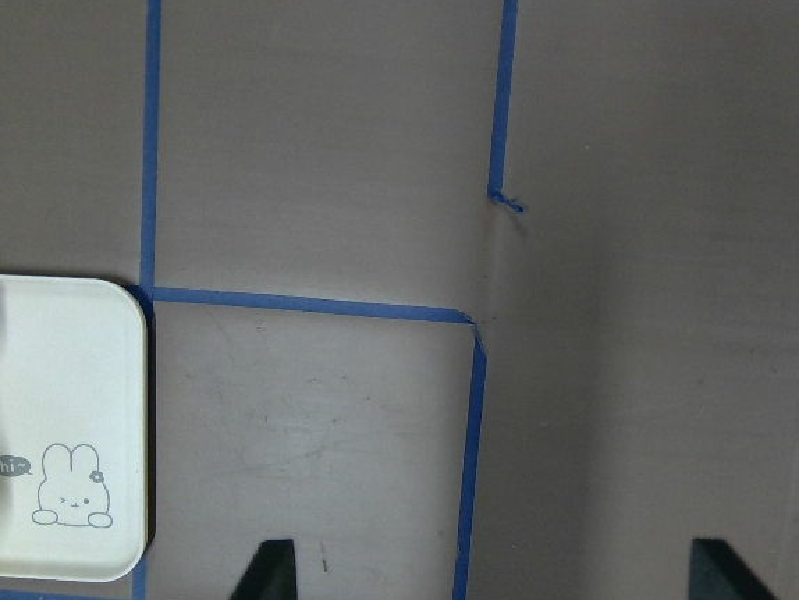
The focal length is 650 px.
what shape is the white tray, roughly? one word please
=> rectangular
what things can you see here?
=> a white tray with a little drawing on it, blue tape lines on a grey surface, and two dark gripper tips at the bottom edge.
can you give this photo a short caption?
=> tray on a taped-off grey surface
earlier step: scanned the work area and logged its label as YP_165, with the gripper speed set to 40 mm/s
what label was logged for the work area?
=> it was YP_165
From this photo, how wide is the bunny drawing @ (73, 485), in cm?
=> 4.7
